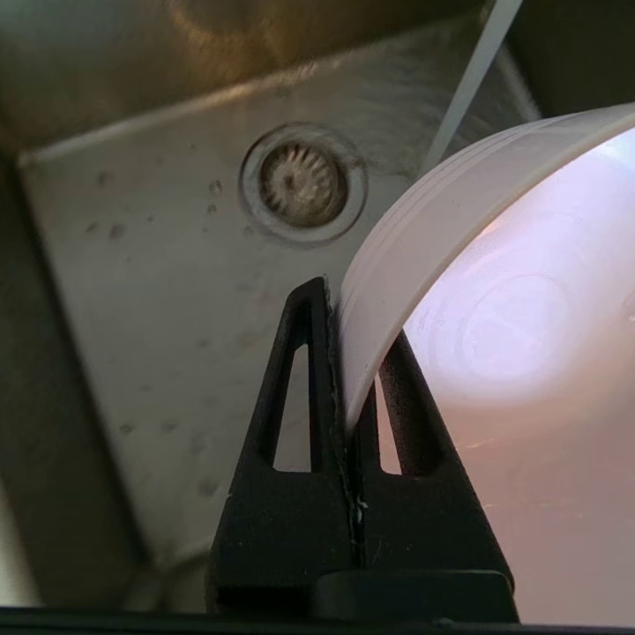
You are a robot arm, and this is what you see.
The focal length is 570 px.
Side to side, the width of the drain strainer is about 0.116m.
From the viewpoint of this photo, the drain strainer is 0.527m away.
